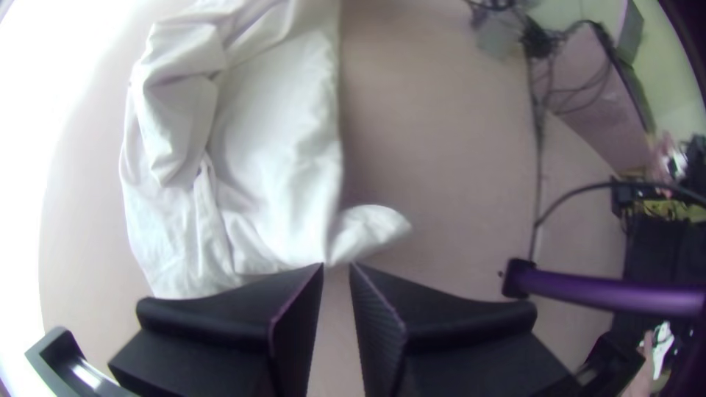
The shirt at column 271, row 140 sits 8.7 in from the camera.
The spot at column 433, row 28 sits 10.6 in from the camera.
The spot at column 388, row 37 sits 10.3 in from the camera.
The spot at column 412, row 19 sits 10.6 in from the camera.
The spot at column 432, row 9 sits 10.8 in from the camera.
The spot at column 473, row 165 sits 9.7 in from the camera.
